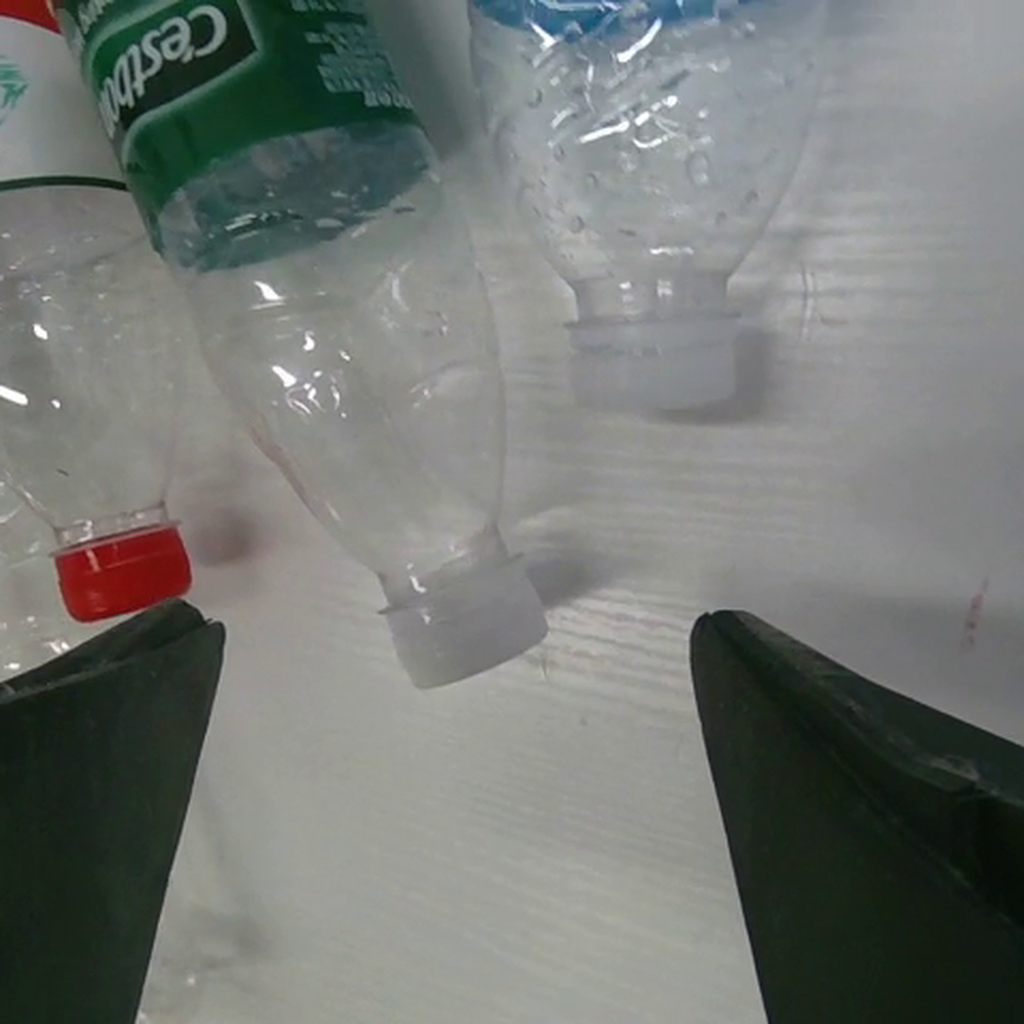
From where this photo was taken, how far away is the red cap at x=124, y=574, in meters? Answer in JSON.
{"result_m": 0.228}
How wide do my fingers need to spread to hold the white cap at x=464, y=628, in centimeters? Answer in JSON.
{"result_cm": 2.0}
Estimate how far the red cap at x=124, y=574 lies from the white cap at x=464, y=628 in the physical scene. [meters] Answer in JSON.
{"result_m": 0.094}
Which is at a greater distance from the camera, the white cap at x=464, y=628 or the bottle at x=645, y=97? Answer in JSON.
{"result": "white cap"}
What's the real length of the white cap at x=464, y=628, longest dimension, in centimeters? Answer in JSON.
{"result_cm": 3.1}
